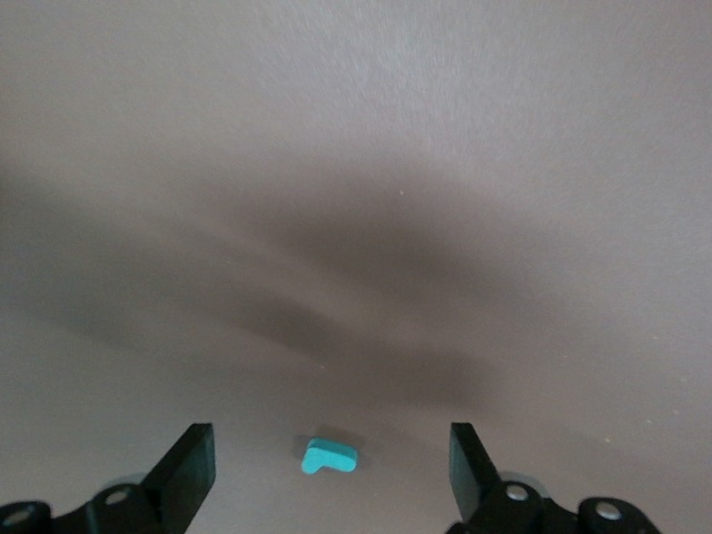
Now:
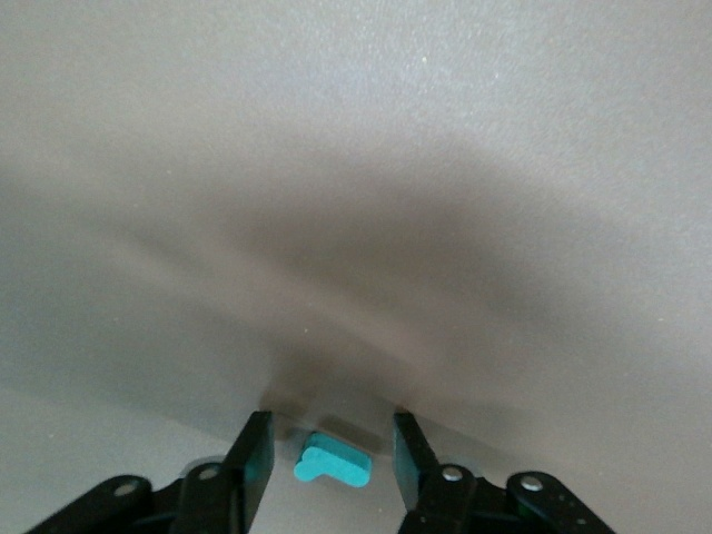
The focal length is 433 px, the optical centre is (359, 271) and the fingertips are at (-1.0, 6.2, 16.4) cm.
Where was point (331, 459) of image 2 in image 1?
[327, 455]
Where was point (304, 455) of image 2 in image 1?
[306, 454]
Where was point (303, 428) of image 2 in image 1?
[304, 434]
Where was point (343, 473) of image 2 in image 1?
[337, 463]
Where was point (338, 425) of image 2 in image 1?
[330, 429]
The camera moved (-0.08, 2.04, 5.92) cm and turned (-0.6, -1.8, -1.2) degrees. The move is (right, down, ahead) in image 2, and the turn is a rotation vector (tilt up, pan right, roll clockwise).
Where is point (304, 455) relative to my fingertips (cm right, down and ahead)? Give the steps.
Match in image 1: (306, 454)
Lens distortion: small, but there's too little parallax to triangulate reliably
Depth by eye ≈ 15.1 cm
Right of the camera = (x - centre x) · depth / focal length = (304 - 359) · 15.1 / 433 = -1.9 cm
Down from the camera = (y - centre y) · depth / focal length = (455 - 271) · 15.1 / 433 = 6.4 cm
Offset = (right, down, depth) - fingertips = (-1.9, 6.4, 15.1) - (-1.0, 6.2, 16.4) = (-0.9, 0.2, -1.3) cm
If I closed now, would that point be between the fingertips? yes
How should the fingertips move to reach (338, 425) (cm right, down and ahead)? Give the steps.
Match in image 1: (330, 429)
Lens distortion: small
With the camera's turn undone = (330, 429) rotated by (0.6, 1.8, 1.2) degrees = (340, 423)
Disparity in x = 340 - 338 = 2 px, too small to triangulate
Depth by eye ≈ 15.4 cm
Right of the camera = (x - centre x) · depth / focal length = (338 - 359) · 15.4 / 433 = -0.7 cm
Down from the camera = (y - centre y) · depth / focal length = (425 - 271) · 15.4 / 433 = 5.5 cm
Offset = (right, down, depth) - fingertips = (-0.7, 5.5, 15.4) - (-1.0, 6.2, 16.4) = (0.3, -0.7, -1.0) cm
If I closed now, would that point be between the fingertips? yes
